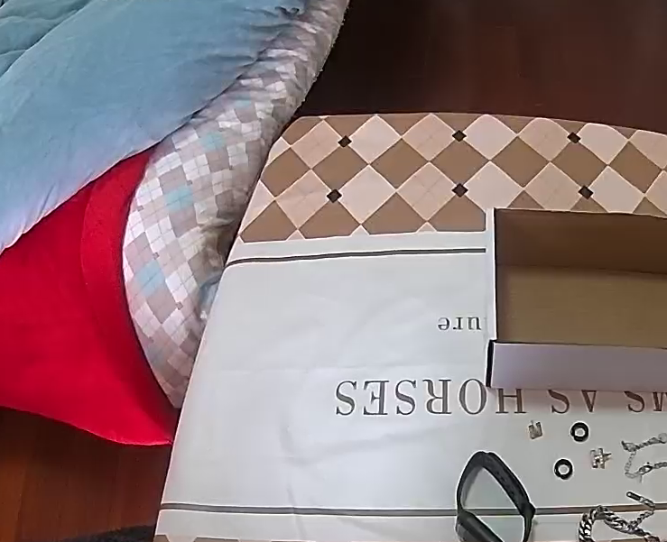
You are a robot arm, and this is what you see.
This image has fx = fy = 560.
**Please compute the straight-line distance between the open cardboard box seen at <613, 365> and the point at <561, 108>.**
44.5 in

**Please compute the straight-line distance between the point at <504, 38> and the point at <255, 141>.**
46.4 in

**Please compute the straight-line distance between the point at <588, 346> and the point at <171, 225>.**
16.4 in

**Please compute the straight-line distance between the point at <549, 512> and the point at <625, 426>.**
3.6 in

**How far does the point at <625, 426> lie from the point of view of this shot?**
14.1 in

